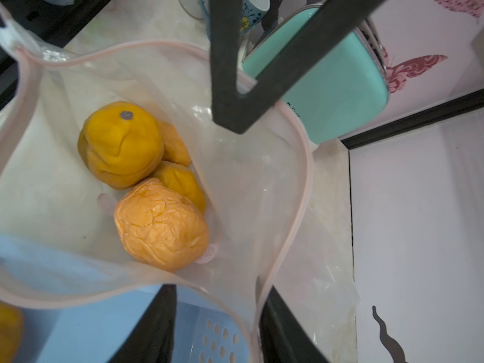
1. From the camera, how far is the potatoes?
15.9 cm.
2. How wide is one of the potatoes from the gripper's point of view?
7.8 cm.
